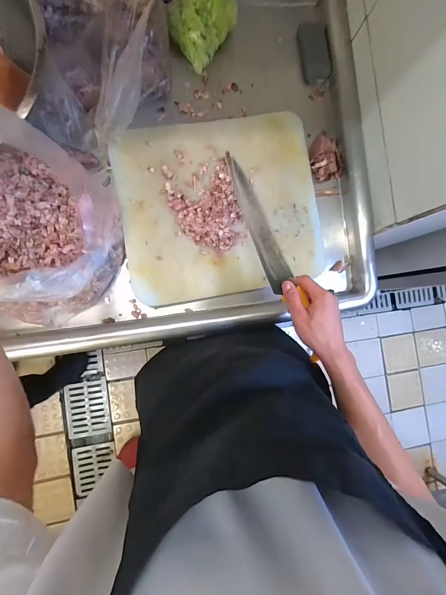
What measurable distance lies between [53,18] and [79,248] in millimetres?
413

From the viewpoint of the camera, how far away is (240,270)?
551 millimetres

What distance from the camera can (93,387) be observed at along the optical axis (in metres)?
1.322

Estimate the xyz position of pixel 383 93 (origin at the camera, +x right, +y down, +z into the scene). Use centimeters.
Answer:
(30.1, -38.3, 52.0)

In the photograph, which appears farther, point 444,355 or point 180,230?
point 444,355

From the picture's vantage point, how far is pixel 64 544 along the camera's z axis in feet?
0.652

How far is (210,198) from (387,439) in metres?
0.492

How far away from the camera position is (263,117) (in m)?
0.541

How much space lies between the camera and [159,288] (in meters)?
0.529

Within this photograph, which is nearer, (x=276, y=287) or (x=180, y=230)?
(x=276, y=287)

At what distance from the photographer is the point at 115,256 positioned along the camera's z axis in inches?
20.78

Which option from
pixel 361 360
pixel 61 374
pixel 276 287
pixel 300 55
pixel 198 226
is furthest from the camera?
pixel 361 360

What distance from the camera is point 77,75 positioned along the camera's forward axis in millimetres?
500

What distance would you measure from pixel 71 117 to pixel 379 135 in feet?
1.946

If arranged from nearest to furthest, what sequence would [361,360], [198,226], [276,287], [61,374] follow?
[276,287] < [198,226] < [61,374] < [361,360]

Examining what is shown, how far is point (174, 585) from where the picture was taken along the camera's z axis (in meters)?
0.152

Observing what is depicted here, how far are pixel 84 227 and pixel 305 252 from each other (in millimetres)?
409

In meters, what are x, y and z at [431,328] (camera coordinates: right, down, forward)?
(1.098, 0.162, 1.453)

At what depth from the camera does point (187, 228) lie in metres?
0.541

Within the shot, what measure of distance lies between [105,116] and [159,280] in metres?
0.301

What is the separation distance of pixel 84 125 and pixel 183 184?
21.4 cm

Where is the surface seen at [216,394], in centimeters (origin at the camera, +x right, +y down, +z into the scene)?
(-0.7, 11.2, 32.0)
